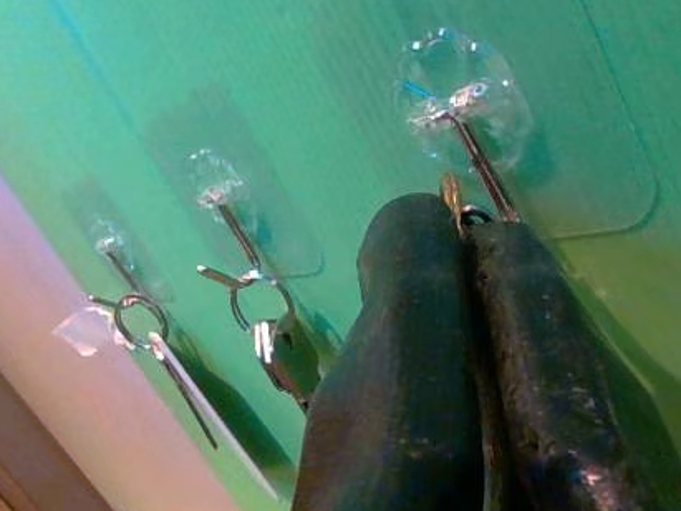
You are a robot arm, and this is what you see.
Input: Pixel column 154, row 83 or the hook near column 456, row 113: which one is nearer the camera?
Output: The hook near column 456, row 113.
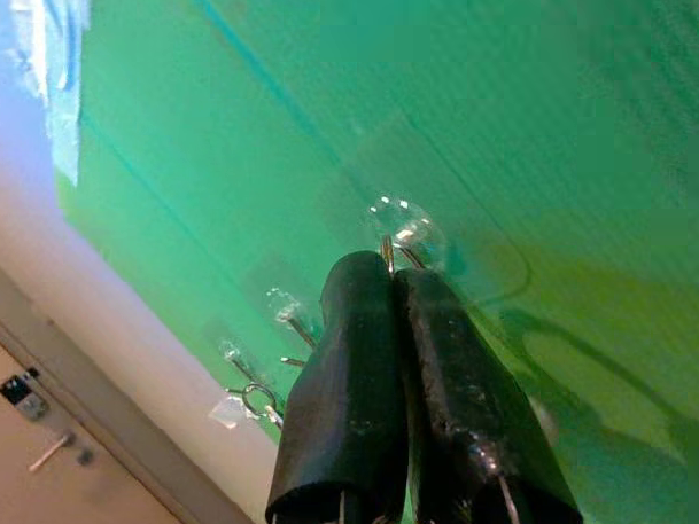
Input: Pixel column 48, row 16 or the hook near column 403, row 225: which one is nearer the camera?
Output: The hook near column 403, row 225.
